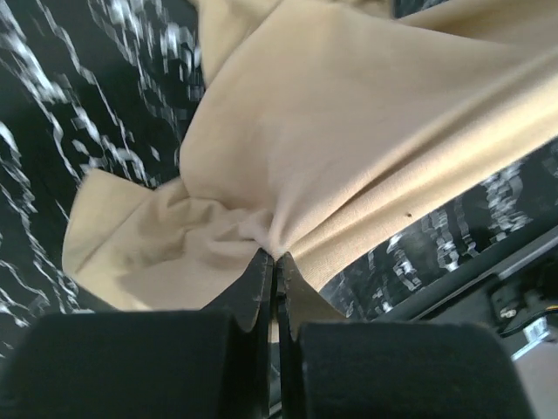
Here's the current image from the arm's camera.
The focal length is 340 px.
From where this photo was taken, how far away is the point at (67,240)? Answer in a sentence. The estimated depth of the point at (67,240) from the camera is 12.7 inches.
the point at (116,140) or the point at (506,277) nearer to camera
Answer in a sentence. Comparing the point at (116,140) and the point at (506,277), the smaller distance from the camera belongs to the point at (116,140).
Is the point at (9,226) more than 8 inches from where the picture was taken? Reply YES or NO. YES
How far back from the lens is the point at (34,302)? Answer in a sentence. The picture puts the point at (34,302) at a depth of 12.9 inches.
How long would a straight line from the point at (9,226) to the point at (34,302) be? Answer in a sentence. distance from the point at (9,226) to the point at (34,302) is roughly 3.0 inches
